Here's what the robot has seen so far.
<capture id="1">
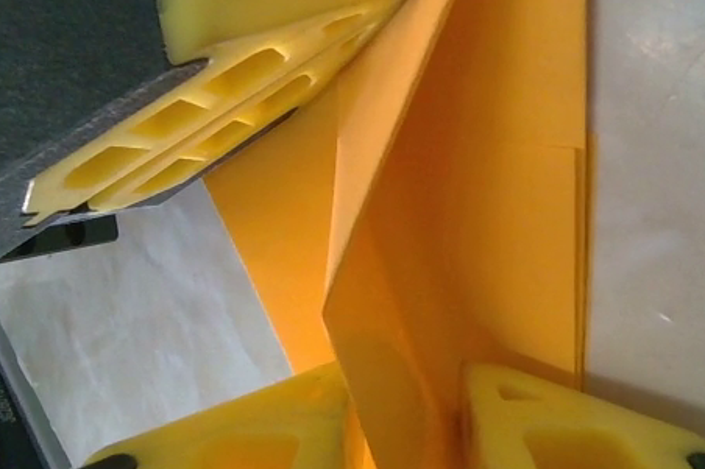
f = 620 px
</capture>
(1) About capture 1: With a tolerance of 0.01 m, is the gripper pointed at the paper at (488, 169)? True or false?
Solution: false
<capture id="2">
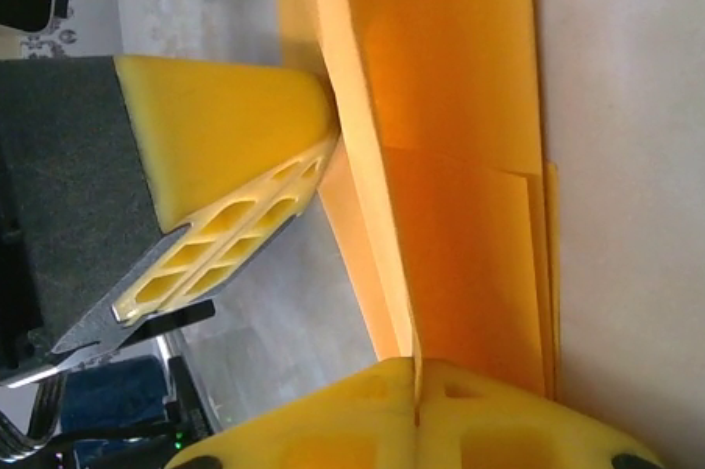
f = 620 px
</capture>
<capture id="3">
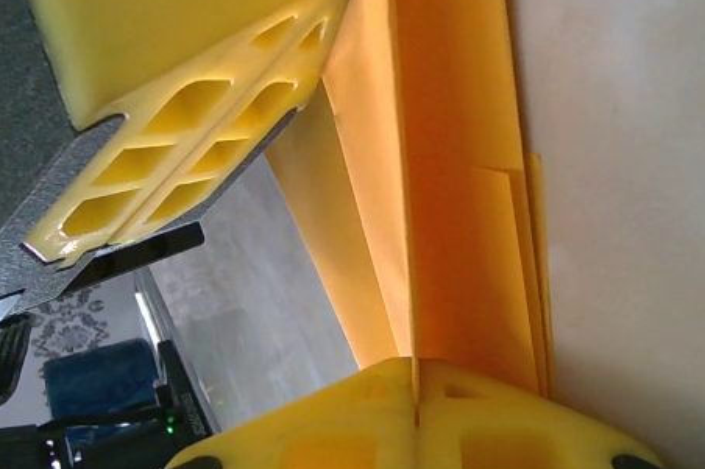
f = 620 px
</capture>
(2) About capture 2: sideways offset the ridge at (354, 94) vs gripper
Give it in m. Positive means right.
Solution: -0.01
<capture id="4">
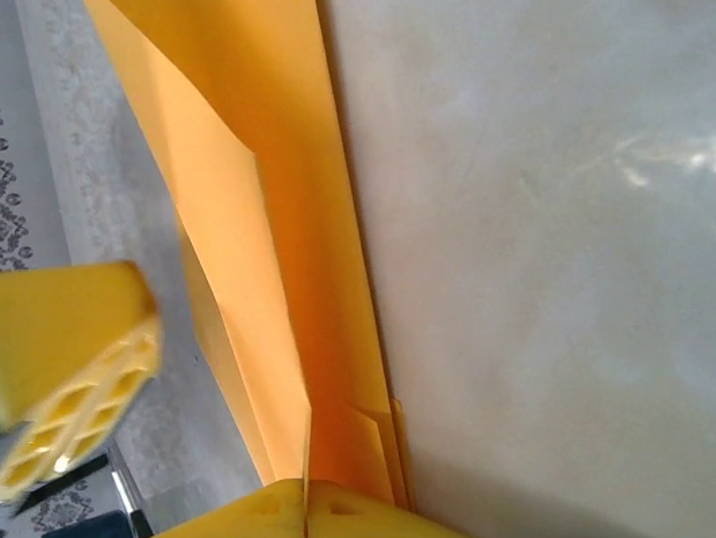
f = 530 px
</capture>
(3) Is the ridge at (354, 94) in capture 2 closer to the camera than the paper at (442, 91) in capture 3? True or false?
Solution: false
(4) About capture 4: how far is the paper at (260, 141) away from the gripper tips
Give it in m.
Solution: 0.06
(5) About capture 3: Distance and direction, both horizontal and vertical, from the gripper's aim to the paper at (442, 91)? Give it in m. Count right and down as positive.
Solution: 0.00, -0.05
